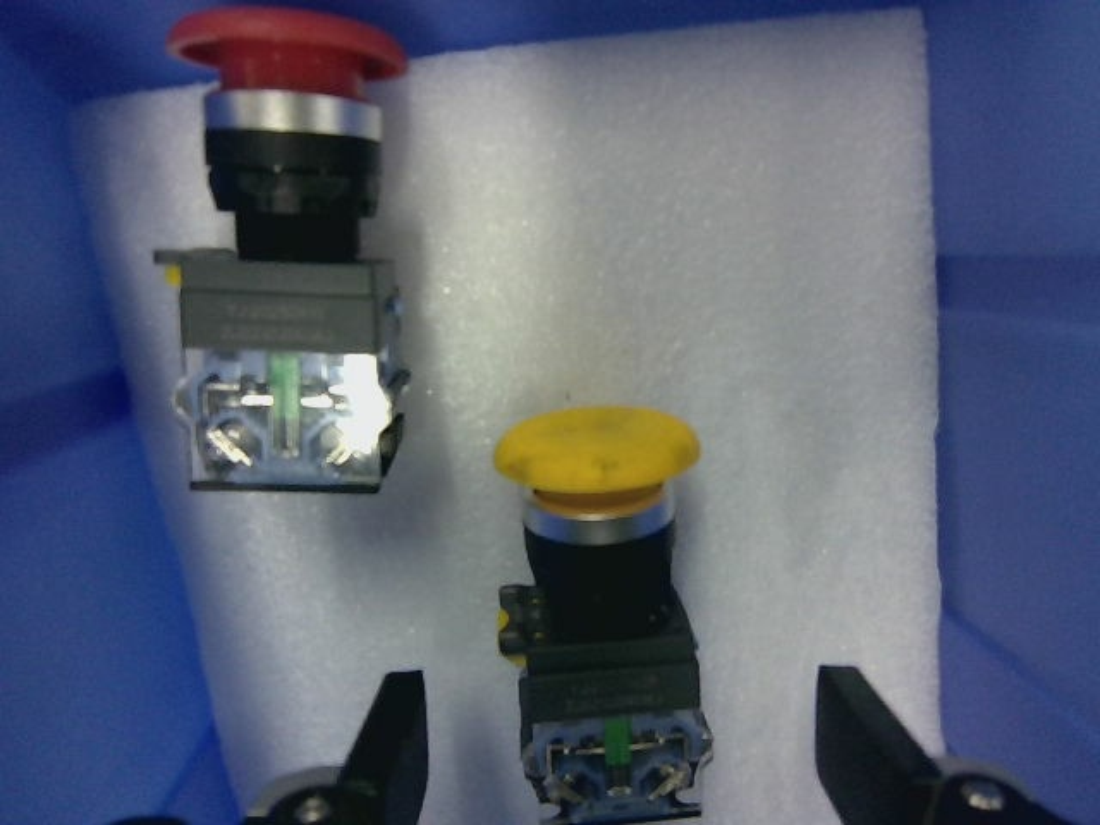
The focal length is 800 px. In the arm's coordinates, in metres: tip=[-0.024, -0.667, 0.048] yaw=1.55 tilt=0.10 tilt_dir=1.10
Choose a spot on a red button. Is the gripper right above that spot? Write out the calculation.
Red button: at (289, 258)
Where the gripper would land: (616, 701)
Gap right in the picture ≈ -0.056 m
Gap up in the picture ≈ 0.088 m
Picture right, in the arm's axes = (cos(yaw), sin(yaw)) = (cos(1.55), sin(1.55)) = (0.021, 1.000)
Picture up, in the arm's axes = (-sin(yaw), cos(yaw)) = (-1.000, 0.021)
Move = gap right · picture right + gap up · picture up = -0.056 · (0.021, 1.000) + 0.088 · (-1.000, 0.021) = (-0.089, -0.054) m
New position = tip + move = (-0.024, -0.667) + (-0.089, -0.054) = (-0.113, -0.721) m
Distance to move = √((-0.089)² + (-0.054)²) = 0.104 m
Lined up (within 0.02 m)? 0.104 ≥ 0.02, so no
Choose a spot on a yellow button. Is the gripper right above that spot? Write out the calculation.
Yellow button: at (600, 586)
Where the gripper would land: (616, 701)
Gap right in the picture ≈ -0.004 m
Gap up in the picture ≈ 0.026 m
Picture right, in the arm's axes = (cos(yaw), sin(yaw)) = (cos(1.55), sin(1.55)) = (0.021, 1.000)
Picture up, in the arm's axes = (-sin(yaw), cos(yaw)) = (-1.000, 0.021)
Move = gap right · picture right + gap up · picture up = -0.004 · (0.021, 1.000) + 0.026 · (-1.000, 0.021) = (-0.026, -0.003) m
New position = tip + move = (-0.024, -0.667) + (-0.026, -0.003) = (-0.050, -0.670) m
Distance to move = √((-0.026)² + (-0.003)²) = 0.026 m
Lined up (within 0.02 m)? 0.026 ≥ 0.02, so no
